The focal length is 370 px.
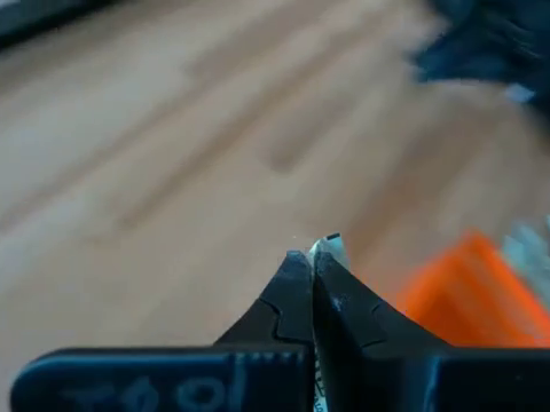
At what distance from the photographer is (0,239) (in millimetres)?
204

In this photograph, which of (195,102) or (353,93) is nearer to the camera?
(195,102)

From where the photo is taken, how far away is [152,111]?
0.872 feet

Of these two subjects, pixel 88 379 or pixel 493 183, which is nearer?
pixel 88 379

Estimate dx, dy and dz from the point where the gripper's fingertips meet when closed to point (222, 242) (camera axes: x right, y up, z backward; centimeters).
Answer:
(-4.6, -0.4, -14.0)

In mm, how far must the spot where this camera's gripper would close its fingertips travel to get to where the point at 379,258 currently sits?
194

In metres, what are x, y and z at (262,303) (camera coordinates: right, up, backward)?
(-0.002, -0.019, -0.074)

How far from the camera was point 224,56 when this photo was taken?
307 mm

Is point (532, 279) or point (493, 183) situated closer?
point (532, 279)

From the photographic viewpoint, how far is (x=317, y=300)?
3.37 inches

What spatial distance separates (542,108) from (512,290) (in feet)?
1.024

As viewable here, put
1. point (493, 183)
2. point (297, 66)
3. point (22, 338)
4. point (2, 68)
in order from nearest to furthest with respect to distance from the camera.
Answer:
1. point (22, 338)
2. point (2, 68)
3. point (297, 66)
4. point (493, 183)

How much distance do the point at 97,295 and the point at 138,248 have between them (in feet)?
0.113

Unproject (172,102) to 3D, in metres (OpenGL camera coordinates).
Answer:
(-0.075, 0.076, -0.274)

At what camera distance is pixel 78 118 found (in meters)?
0.245

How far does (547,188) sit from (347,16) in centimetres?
28.5

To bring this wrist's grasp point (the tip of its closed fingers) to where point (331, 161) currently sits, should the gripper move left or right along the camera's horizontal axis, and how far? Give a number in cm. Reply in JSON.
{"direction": "right", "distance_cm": 3.5}

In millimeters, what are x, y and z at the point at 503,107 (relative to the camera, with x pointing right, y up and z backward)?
(267, 116, -428)

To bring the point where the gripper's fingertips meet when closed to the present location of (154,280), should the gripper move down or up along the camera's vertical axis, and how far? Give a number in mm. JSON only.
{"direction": "down", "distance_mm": 25}

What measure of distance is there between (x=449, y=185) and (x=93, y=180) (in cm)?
29.9

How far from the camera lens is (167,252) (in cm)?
23.3

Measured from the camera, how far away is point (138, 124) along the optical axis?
258 mm

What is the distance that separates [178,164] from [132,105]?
2.09 inches

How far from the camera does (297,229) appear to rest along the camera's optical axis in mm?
272

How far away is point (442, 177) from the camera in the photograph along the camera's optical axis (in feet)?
1.135

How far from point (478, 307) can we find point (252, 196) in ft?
0.630

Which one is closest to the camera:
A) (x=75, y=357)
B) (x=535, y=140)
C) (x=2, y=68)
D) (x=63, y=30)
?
(x=75, y=357)
